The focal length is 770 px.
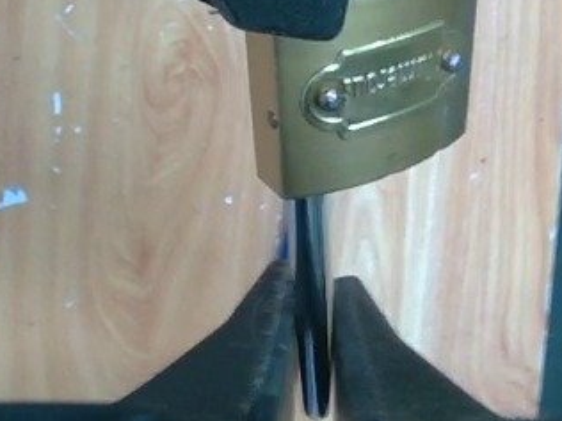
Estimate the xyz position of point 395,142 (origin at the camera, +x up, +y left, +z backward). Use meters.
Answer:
(0.008, -0.014, -0.096)

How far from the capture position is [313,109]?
8.9cm

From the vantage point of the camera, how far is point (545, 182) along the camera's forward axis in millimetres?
321

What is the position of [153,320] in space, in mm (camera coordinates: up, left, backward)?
(-45, 51, -317)

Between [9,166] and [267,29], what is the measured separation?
0.26 metres

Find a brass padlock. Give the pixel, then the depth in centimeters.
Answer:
(365,86), 9.0 centimeters

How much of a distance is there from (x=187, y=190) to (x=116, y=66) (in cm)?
5.8

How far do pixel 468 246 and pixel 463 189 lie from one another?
2.4 cm

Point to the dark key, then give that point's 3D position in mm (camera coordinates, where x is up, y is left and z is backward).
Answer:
(312, 325), at (-18, -5, -119)

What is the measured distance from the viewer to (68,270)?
0.32 meters

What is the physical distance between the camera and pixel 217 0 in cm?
7.6

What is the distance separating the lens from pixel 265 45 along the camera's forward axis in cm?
8.5

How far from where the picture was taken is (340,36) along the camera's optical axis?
0.09m

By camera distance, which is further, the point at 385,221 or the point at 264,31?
the point at 385,221

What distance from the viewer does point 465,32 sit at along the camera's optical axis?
0.09 m

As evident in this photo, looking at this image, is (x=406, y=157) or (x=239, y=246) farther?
(x=239, y=246)

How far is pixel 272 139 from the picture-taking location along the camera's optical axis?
0.302 ft

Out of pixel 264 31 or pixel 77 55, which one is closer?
pixel 264 31

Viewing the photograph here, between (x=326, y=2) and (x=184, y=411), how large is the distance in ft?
0.15
